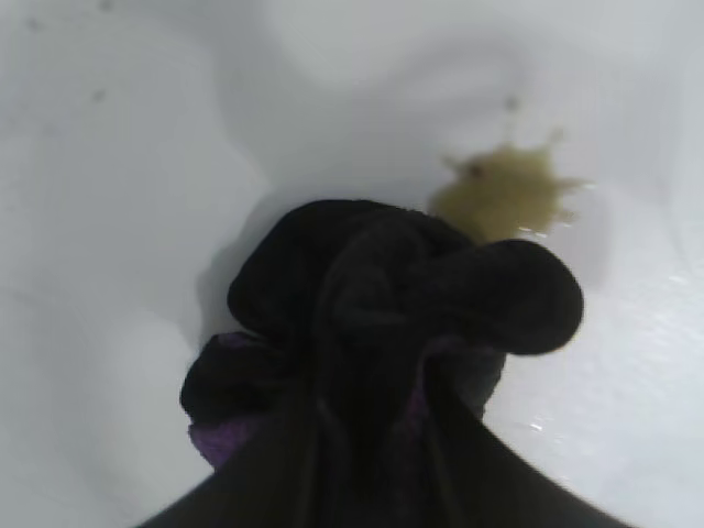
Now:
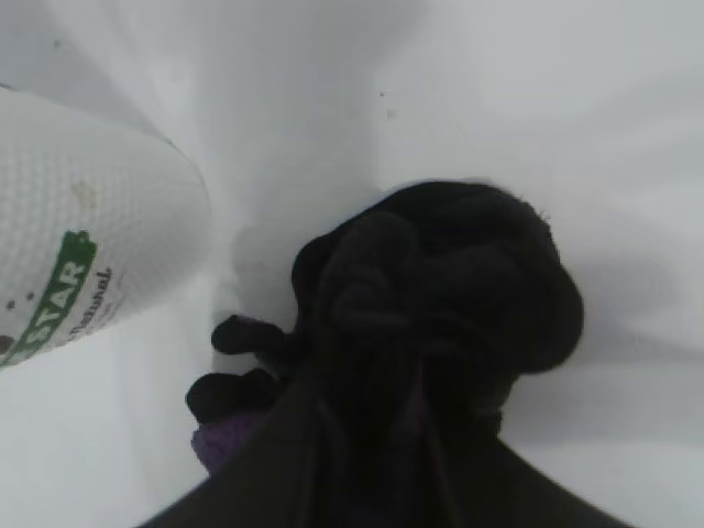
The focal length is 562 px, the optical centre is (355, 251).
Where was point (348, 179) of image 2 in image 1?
out of view
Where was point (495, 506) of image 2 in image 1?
on the gripper
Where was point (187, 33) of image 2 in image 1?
out of view
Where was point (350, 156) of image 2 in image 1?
out of view
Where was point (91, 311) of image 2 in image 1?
out of view
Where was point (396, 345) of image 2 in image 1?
moved
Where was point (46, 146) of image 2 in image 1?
out of view
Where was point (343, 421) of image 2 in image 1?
on the gripper
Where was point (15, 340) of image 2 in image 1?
out of view
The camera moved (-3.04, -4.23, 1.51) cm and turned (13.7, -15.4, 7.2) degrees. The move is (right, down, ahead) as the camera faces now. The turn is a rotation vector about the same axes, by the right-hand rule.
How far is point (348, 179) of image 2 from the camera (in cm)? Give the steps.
In image 1: out of view, so can't triangulate
Depth ≈ 14.8 cm
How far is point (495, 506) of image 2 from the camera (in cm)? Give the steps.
In image 1: it moves with the camera, so can't triangulate
Depth ≈ 6.6 cm
